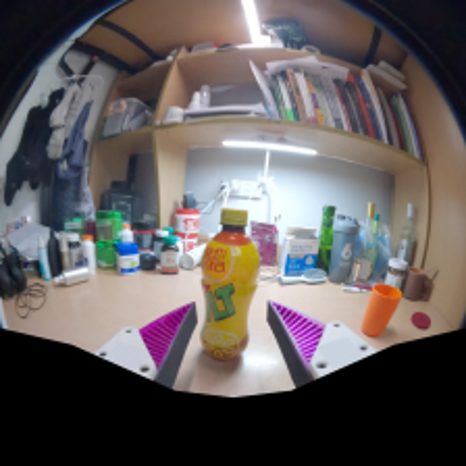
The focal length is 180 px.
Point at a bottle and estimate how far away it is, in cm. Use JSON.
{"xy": [229, 259], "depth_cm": 17.9}
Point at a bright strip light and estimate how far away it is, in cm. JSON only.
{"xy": [246, 144], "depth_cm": 52.2}
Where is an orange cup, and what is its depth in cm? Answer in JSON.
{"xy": [373, 323], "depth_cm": 22.9}
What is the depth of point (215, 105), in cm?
76.0
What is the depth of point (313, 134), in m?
0.433
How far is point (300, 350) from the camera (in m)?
0.076
